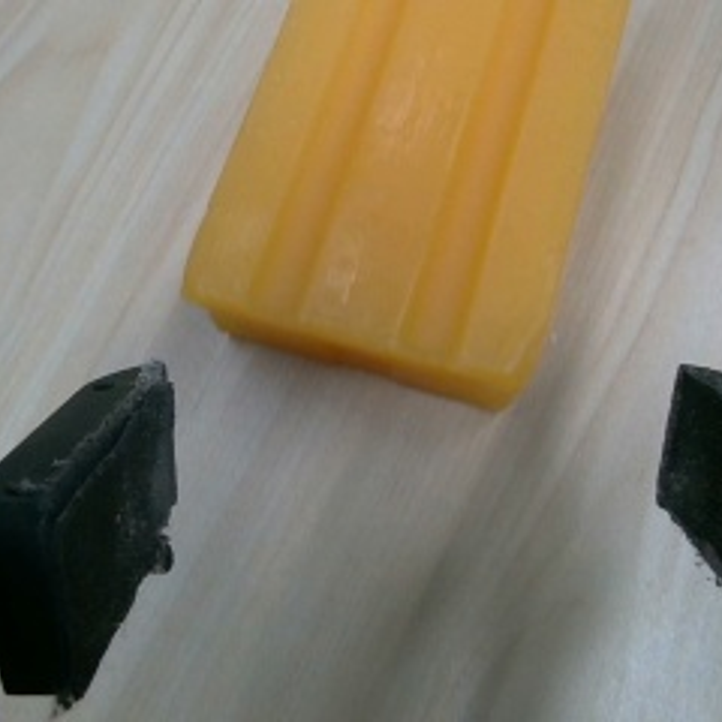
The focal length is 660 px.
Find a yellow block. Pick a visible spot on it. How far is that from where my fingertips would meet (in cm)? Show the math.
Where the fingertips would meet: at (416, 404), depth ~ 11.4 cm
Yellow block: at (380, 248), depth ~ 12.4 cm
Forward = object depth - fingertip depth = 12.4 - 11.4 = 1.0 cm
Right of the fingertips ~ -0.6 cm
Down from the fingertips ~ -2.9 cm
Distance = sqrt(forward**2 + right**2 + down**2) = sqrt(1.0**2 + (-0.6)**2 + (-2.9)**2) = 3.1 cm
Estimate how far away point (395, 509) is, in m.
0.143
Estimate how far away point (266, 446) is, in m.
0.149
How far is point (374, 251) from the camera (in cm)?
12.4
